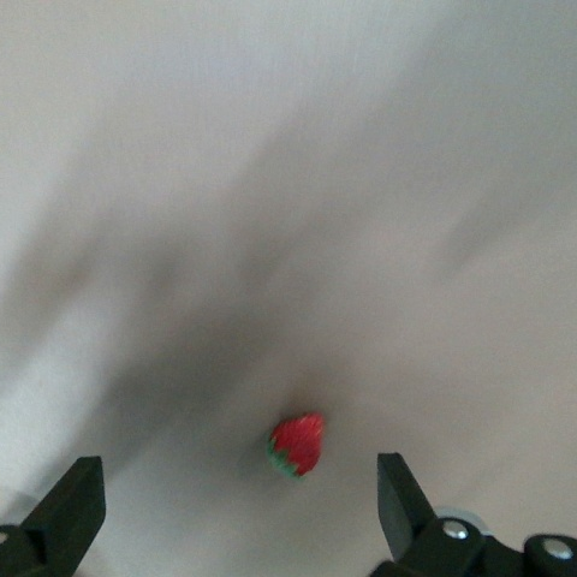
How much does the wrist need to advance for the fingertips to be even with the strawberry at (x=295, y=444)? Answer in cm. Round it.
8 centimetres
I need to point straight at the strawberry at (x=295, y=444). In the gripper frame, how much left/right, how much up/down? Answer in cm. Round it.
right by 2 centimetres, down by 3 centimetres
